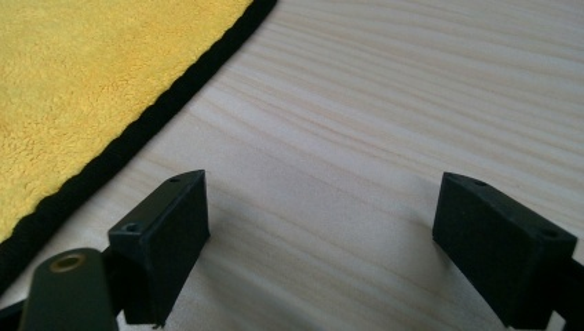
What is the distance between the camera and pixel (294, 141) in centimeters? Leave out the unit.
12.1
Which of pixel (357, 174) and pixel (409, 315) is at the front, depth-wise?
pixel (409, 315)
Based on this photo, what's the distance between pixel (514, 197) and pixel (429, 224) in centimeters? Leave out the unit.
3.5
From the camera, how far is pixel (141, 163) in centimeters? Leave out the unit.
11.7
